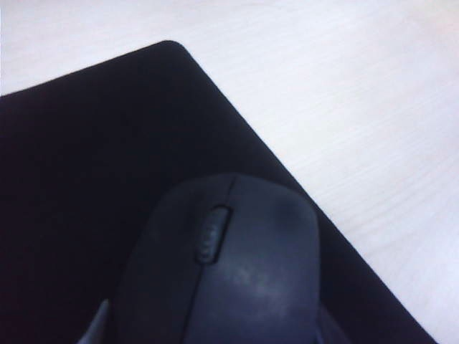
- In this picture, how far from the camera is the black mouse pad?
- 12.8 cm
